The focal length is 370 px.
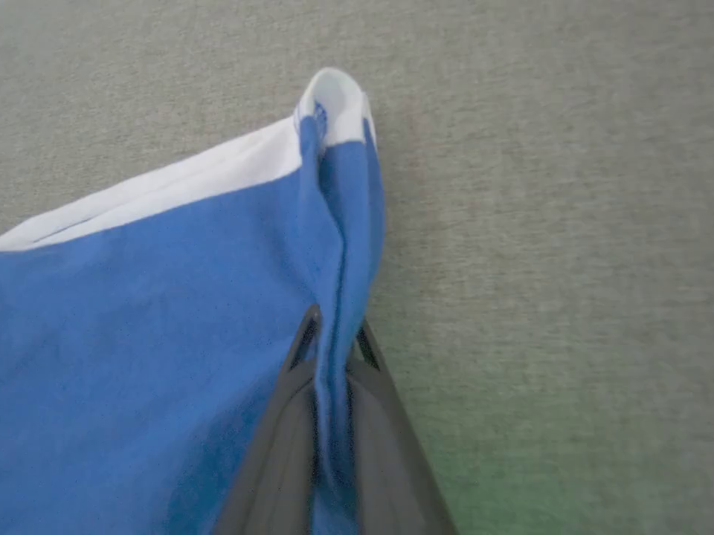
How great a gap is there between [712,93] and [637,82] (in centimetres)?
2.2

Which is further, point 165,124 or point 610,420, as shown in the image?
point 165,124

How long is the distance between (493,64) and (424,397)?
0.375ft

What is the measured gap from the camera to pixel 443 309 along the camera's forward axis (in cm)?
10.9

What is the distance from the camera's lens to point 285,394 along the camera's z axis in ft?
0.23

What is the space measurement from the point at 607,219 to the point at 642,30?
74 millimetres

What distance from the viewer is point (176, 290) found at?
0.11 meters

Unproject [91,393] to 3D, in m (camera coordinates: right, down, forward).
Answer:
(-0.081, 0.039, 0.106)

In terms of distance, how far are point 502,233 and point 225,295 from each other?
0.278ft

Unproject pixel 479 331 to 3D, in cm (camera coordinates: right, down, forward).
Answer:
(3.4, 1.8, 10.6)

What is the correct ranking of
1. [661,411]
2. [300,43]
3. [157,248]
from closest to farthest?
[661,411] → [157,248] → [300,43]

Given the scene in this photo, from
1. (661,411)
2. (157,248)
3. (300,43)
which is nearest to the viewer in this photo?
(661,411)

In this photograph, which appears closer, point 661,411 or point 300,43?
point 661,411

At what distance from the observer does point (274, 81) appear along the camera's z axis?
0.14m

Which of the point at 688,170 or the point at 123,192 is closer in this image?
the point at 688,170

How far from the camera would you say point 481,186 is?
0.383 feet

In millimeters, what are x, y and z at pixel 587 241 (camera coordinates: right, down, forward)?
(65, -7, 107)

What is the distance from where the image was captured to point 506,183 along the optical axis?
11.6 cm

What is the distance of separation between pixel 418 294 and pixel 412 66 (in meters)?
0.09

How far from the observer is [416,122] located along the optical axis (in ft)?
0.42

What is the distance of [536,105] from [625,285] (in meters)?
0.06

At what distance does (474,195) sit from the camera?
11.6 centimetres

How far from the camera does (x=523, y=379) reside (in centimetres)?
10.2
